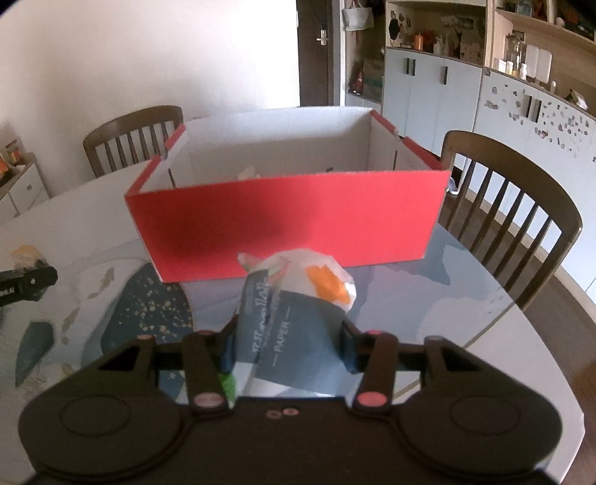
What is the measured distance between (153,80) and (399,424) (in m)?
1.274

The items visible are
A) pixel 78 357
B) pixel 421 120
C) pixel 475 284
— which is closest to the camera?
pixel 78 357

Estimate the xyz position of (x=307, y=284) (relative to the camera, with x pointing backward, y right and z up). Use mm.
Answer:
(-127, 7, -13)

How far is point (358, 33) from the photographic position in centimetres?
218.3

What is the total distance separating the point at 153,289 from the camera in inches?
10.44

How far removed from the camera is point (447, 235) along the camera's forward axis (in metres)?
0.308

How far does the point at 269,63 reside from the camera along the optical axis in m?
1.024

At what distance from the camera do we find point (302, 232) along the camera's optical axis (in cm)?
23.7

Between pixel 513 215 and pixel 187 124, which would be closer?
pixel 187 124

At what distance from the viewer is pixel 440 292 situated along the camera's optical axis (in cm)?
24.7

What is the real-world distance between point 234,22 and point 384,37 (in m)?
1.792

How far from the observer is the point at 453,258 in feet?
0.918

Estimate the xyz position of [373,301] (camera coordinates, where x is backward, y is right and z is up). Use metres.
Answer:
(-0.245, 0.075, -0.042)

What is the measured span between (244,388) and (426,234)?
22.8 cm

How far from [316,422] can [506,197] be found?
198.5cm

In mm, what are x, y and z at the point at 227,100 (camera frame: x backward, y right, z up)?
(-1077, -288, 691)

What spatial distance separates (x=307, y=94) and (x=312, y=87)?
10.6cm

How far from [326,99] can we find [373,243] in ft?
10.416

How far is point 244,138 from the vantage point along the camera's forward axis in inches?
14.68

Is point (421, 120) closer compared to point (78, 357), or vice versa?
point (78, 357)

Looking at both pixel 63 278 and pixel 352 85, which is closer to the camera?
pixel 63 278

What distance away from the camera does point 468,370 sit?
0.221ft

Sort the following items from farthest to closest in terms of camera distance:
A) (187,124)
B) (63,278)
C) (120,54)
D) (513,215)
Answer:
(120,54), (513,215), (187,124), (63,278)
